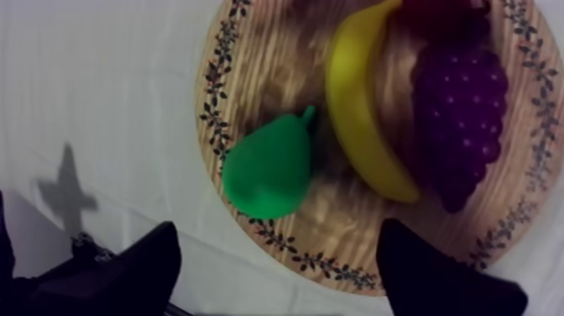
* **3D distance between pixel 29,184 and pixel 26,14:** 32.2 cm
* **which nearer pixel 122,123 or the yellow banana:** the yellow banana
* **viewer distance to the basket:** not in frame
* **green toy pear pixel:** 268,168
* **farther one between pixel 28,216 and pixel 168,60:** pixel 28,216
